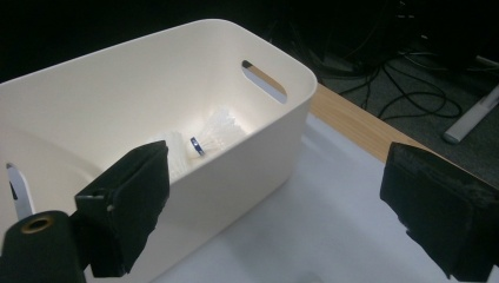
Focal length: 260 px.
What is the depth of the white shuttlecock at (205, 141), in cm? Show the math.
Real size ≈ 8.3 cm
Edges: (187, 155), (234, 119)
Size in the image = sqrt((234 - 187)^2 + (155 - 119)^2) = 59 px
Distance from the camera = focal length * real size / size in the image = 260 * 8.3 / 59 = 36.6 cm
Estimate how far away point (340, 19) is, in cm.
135.9
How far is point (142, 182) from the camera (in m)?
0.072
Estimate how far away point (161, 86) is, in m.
0.328
